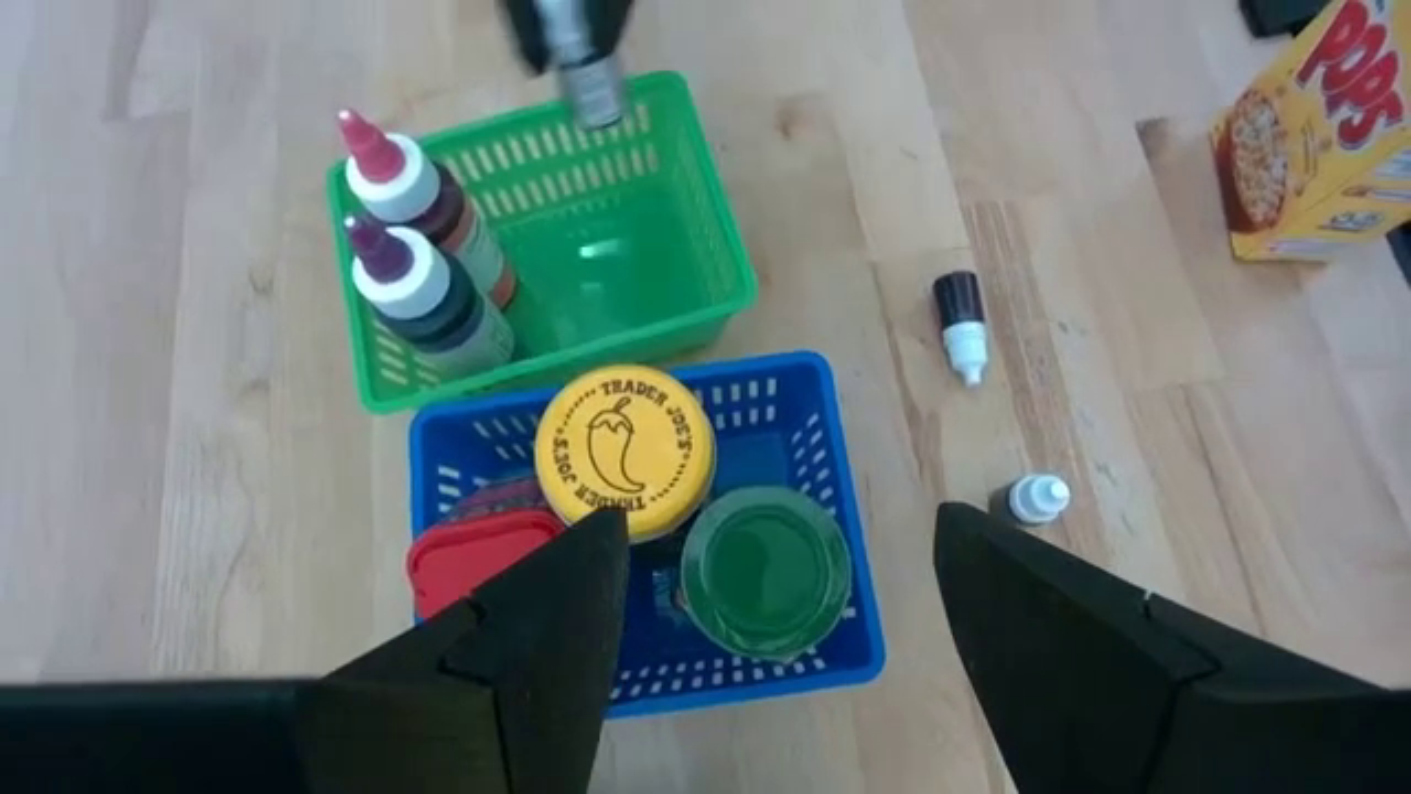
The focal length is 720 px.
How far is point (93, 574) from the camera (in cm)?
30.0
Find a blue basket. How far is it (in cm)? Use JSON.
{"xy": [821, 398], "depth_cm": 25.4}
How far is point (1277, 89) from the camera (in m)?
0.29
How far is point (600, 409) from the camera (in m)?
0.20
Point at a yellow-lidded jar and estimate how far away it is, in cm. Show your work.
Position in the image: (625, 448)
Endpoints: (539, 426), (712, 472)
Span in the image = √((712 − 539)² + (472 − 426)²) = 179 px
Actual span ≈ 4.9 cm
Depth = focal length × actual span ÷ span in the image = 720 × 4.9 ÷ 179 = 19.7 cm
